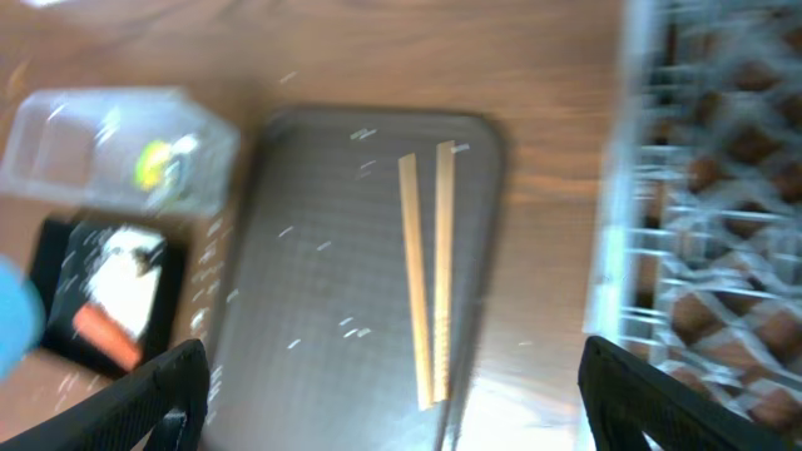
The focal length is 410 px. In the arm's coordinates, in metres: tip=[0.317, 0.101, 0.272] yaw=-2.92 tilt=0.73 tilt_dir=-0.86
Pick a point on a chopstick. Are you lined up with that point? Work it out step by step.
Chopstick: at (407, 163)
Spot straight below the gripper: (526, 326)
Error right in the image ≈ -0.107 m
Error up in the image ≈ 0.158 m
Image right, in the arm's axes = (cos(yaw), sin(yaw)) = (cos(-2.92), sin(-2.92)) = (-0.976, -0.220)
Image up, in the arm's axes = (-sin(yaw), cos(yaw)) = (0.220, -0.976)
Move = error right · image right + error up · image up = -0.107 · (-0.976, -0.220) + 0.158 · (0.220, -0.976) = (0.139, -0.131) m
Target = tip + move = (0.317, 0.101) + (0.139, -0.131) = (0.456, -0.030) m
Length of the move = √(0.139² + (-0.131)²) = 0.191 m
Lined up (within 0.02 m)? 0.191 ≥ 0.02, so no
